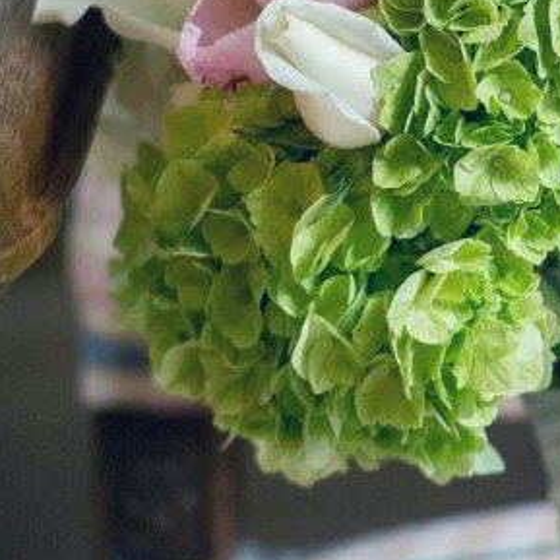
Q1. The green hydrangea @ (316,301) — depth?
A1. Approximately 26.1in.

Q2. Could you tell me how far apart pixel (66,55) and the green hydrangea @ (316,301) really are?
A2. ~6.0in

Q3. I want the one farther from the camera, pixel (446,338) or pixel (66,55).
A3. My answer is pixel (66,55).

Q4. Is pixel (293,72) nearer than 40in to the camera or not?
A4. Yep

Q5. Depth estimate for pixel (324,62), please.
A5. That's 25.5in.

